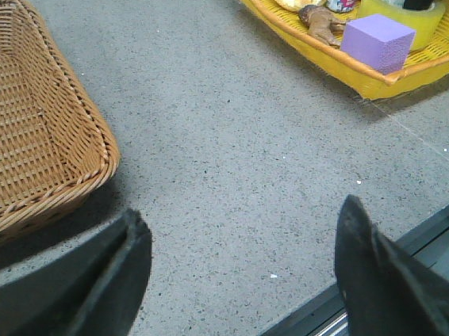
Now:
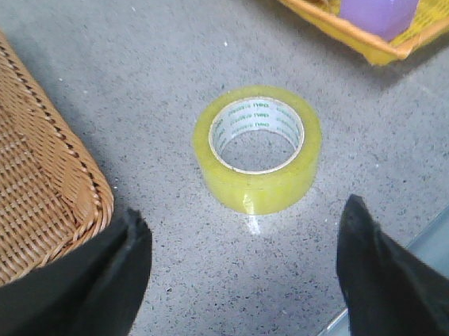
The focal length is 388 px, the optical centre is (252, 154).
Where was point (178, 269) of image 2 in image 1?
[163, 241]
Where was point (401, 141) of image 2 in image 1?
[382, 166]
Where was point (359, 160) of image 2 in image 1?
[343, 175]
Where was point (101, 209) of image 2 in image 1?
[107, 163]
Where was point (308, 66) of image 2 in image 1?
[307, 96]
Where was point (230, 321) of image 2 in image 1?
[205, 292]
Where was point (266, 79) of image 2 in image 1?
[268, 101]
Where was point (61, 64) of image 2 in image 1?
[85, 62]
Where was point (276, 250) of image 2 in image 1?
[258, 238]
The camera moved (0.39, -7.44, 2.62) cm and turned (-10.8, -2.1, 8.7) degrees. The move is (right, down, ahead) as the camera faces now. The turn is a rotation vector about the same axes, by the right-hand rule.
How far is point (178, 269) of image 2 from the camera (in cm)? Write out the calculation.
In image 1: (163, 241)
Lens distortion: small
With the camera's turn undone = (163, 241) rotated by (10.8, 2.1, -8.7) degrees = (188, 177)
Parallax in y = 177 - 269 = -92 px
Pixels from centre = 177 - 154 = 23 px
Depth = (focal length × move down - pixels from centre × move ahead) / parallax = (388 × (-7.44) - 23 × 2.62) / (-92) = (-2886.72 - 60.26) / (-92) = -2946.98 / (-92) = 32.0 cm
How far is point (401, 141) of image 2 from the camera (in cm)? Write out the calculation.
In image 1: (382, 166)
Lens distortion: small
With the camera's turn undone = (382, 166) rotated by (10.8, 2.1, -8.7) degrees = (395, 71)
Parallax in y = 71 - 141 = -70 px
Pixels from centre = 71 - 154 = -83 px
Depth = (focal length × move down - pixels from centre × move ahead) / parallax = (388 × (-7.44) - (-83) × 2.62) / (-70) = (-2886.72 - (-217.46)) / (-70) = -2669.26 / (-70) = 38.1 cm
